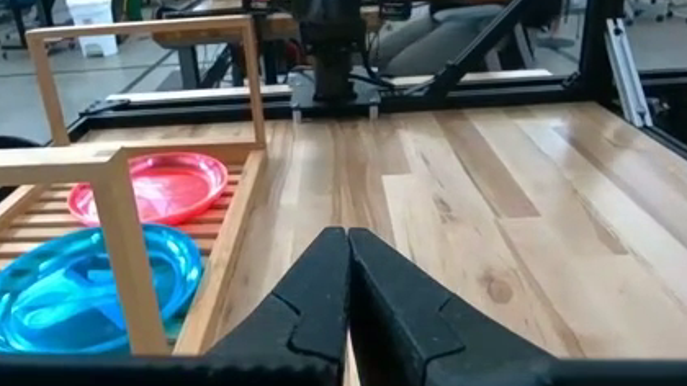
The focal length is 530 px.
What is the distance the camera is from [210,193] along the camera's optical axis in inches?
20.30

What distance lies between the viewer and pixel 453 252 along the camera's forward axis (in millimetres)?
443

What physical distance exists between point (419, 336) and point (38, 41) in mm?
525

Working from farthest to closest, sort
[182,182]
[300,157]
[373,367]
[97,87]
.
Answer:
[97,87], [300,157], [182,182], [373,367]

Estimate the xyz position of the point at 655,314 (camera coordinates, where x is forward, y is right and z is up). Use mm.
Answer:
(367, 204, -79)

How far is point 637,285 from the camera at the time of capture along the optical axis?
15.59 inches

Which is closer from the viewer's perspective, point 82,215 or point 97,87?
point 82,215

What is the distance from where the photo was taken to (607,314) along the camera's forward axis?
0.369 metres

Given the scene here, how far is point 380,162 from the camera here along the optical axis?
0.609 m

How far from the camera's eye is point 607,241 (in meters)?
0.449

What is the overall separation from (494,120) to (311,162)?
262mm

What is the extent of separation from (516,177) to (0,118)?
153.56 inches

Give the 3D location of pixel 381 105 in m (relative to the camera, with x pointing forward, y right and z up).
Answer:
(0.756, 0.054, 0.125)

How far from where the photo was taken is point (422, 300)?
74 millimetres

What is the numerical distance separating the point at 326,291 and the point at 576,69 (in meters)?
0.785

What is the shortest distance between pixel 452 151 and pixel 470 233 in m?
0.182

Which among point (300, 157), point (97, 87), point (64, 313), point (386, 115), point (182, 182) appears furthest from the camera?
point (97, 87)

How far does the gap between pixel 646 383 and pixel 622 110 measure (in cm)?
78.0

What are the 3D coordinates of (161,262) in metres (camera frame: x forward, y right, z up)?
(0.421, -0.147, -0.056)

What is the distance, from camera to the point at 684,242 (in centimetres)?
44.3

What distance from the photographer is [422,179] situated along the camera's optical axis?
56.9 cm

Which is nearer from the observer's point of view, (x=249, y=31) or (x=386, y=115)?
(x=249, y=31)

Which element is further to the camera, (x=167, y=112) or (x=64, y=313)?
(x=167, y=112)
